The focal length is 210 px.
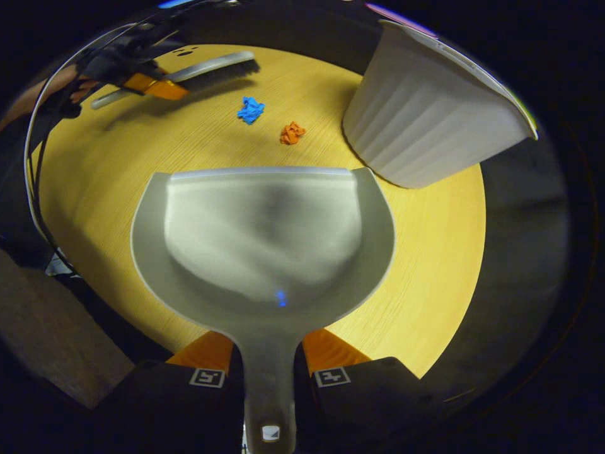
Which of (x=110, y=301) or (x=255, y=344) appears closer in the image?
(x=255, y=344)

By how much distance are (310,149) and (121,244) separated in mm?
287

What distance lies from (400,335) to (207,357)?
0.792 feet

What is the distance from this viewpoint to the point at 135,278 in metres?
0.166

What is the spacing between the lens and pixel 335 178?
190 mm

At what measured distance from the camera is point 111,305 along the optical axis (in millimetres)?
143

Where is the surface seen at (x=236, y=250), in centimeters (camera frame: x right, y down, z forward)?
(-5.5, 2.3, 16.1)

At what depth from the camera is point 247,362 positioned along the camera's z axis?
0.260 ft

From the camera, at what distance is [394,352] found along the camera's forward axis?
0.202 m

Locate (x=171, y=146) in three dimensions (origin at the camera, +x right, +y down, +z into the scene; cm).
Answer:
(-17.4, -13.0, 21.4)

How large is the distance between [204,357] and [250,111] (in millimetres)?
306

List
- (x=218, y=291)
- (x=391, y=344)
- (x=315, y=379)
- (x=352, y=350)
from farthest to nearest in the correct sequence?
1. (x=391, y=344)
2. (x=218, y=291)
3. (x=352, y=350)
4. (x=315, y=379)

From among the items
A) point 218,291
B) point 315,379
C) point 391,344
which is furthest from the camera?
point 391,344

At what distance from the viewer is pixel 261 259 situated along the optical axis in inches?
6.36

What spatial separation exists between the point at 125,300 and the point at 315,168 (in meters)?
0.272

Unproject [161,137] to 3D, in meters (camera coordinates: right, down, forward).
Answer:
(-0.197, -0.153, 0.214)

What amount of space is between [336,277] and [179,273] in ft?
0.423

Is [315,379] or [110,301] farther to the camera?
[110,301]

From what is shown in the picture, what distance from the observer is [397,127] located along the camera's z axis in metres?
0.174

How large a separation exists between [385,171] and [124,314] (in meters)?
0.392

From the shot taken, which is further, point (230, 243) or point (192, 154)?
point (192, 154)

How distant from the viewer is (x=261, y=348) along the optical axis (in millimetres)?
92

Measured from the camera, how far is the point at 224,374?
0.058 meters
